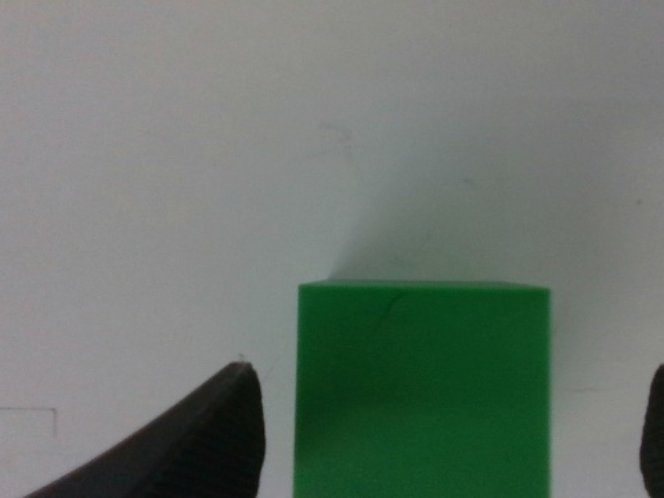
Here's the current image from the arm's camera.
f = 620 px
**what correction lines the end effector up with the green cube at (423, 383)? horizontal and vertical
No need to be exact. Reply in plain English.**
Depth aside, aligning with the green cube at (423, 383) needs a move of 0.00 m to the left and 0.01 m up.

